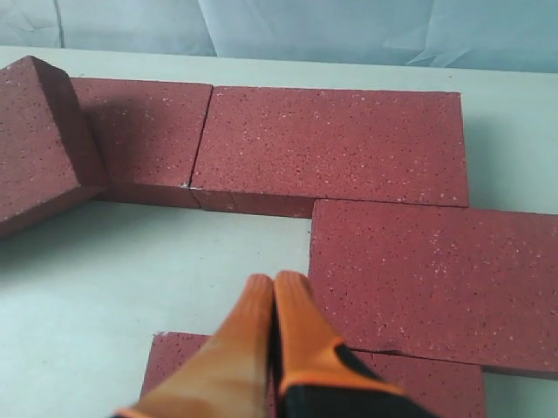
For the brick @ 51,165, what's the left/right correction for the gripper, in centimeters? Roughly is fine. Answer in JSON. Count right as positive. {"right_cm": -18}
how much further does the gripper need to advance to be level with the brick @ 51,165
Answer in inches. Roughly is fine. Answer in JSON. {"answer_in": 9}
